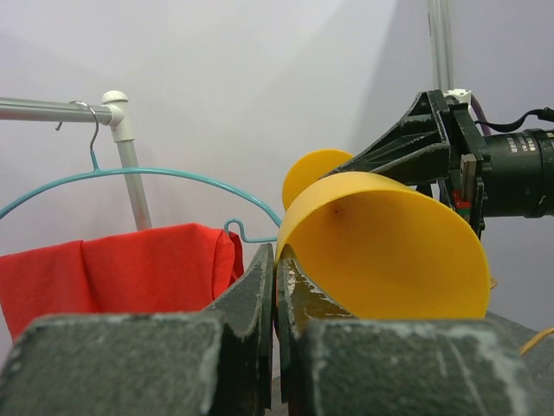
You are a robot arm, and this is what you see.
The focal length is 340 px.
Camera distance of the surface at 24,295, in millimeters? 393 mm.
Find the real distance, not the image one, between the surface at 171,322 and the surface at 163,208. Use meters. 0.578 m.
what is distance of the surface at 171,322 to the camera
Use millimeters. 35 mm.
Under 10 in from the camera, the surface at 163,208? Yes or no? No.
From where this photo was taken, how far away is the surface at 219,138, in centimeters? 60.5 cm.
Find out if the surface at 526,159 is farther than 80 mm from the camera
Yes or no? Yes.
